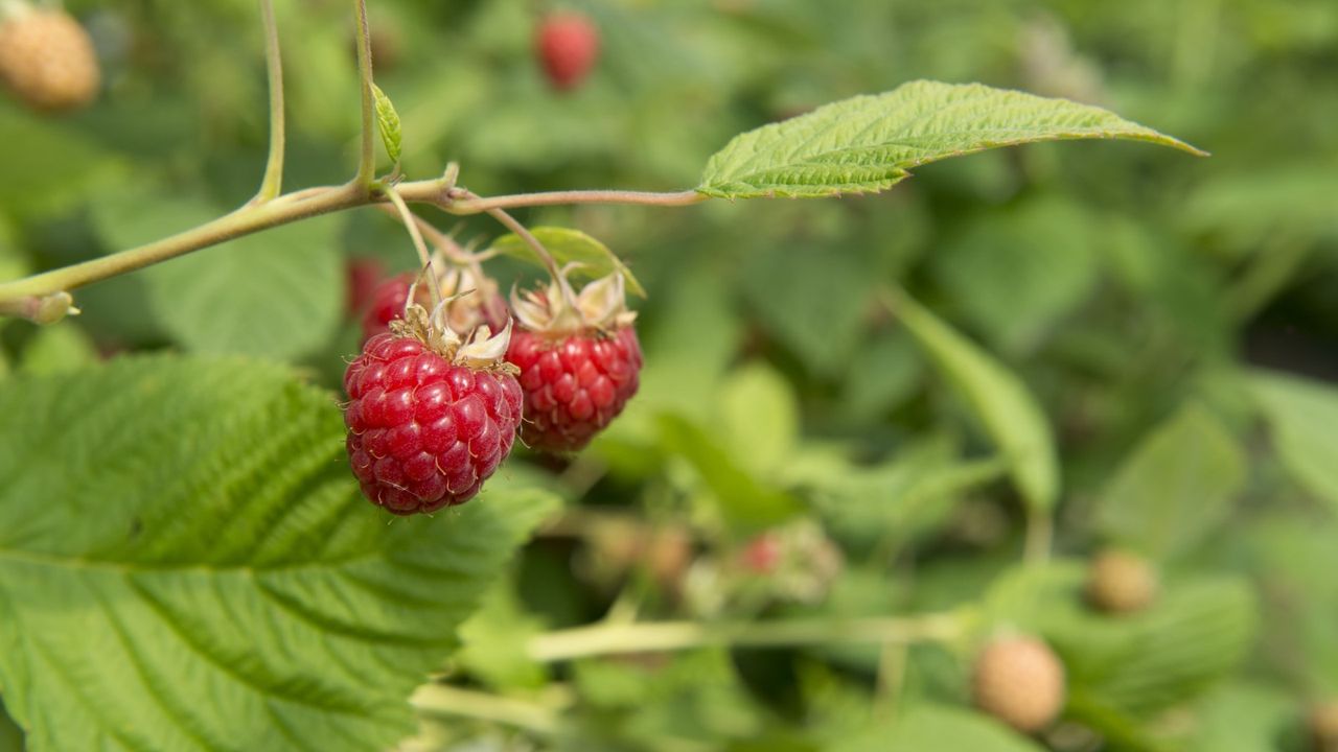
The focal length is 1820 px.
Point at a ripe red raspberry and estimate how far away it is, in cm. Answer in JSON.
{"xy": [430, 414], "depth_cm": 17.9}
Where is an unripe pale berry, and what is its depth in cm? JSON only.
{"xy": [1018, 683], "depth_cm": 31.2}
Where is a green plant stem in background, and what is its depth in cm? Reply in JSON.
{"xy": [741, 633], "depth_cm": 34.2}
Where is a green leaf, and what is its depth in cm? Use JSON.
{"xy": [898, 141], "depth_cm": 18.0}
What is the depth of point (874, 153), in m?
0.180
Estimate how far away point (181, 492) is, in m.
0.210
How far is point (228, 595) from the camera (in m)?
0.209
